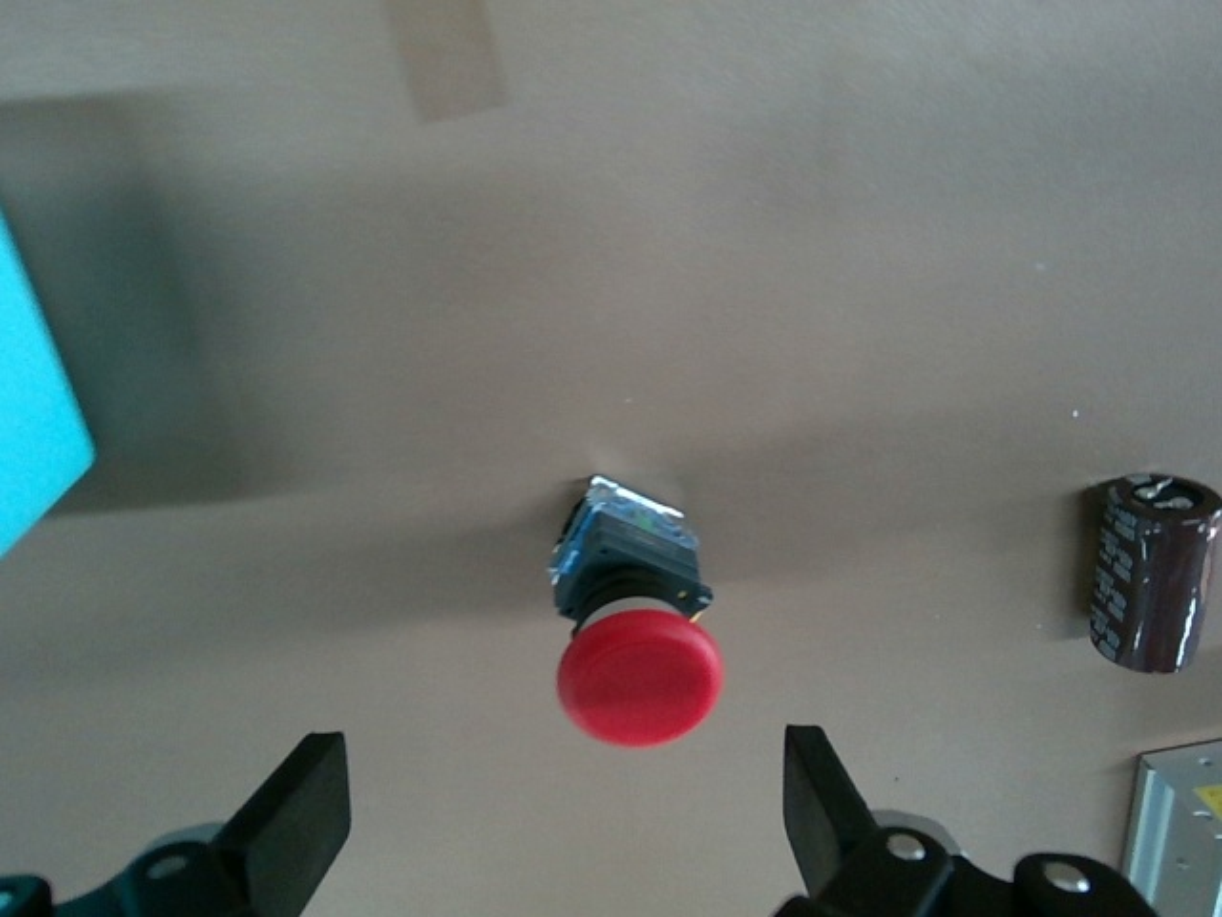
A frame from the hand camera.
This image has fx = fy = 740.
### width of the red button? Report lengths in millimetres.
approximately 38mm

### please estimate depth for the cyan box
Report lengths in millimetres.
approximately 191mm

